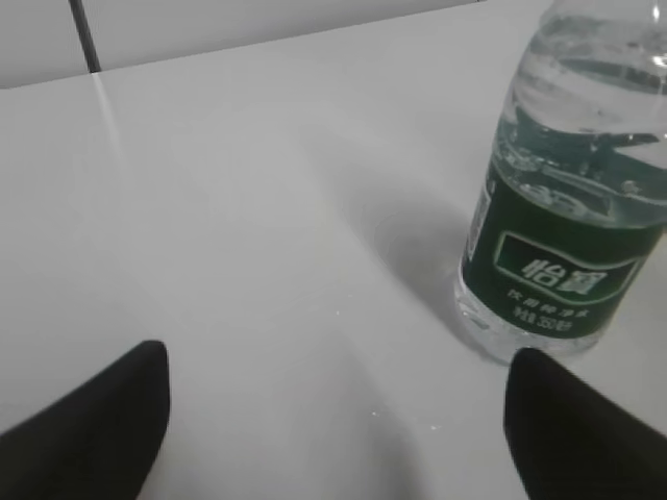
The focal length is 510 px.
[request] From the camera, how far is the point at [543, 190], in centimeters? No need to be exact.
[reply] 14 cm
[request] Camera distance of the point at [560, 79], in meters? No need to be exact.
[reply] 0.13 m
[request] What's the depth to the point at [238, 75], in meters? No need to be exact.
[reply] 0.36 m
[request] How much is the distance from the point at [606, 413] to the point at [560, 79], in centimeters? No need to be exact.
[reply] 8 cm
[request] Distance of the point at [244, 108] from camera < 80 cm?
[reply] yep
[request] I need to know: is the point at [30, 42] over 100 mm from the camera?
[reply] yep
